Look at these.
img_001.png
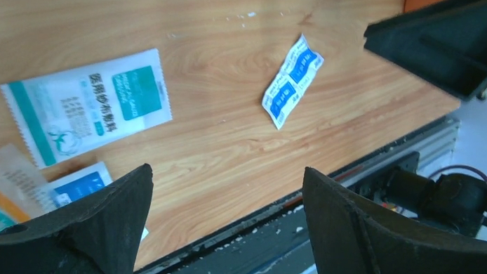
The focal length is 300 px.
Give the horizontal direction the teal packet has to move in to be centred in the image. Right
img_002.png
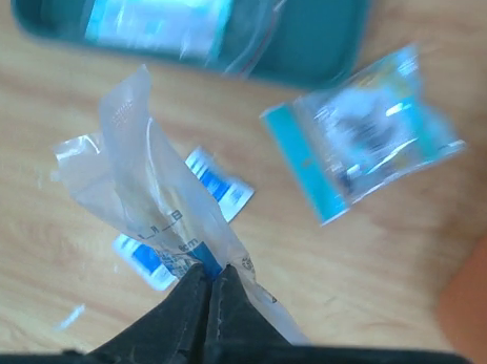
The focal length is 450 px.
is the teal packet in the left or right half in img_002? Right
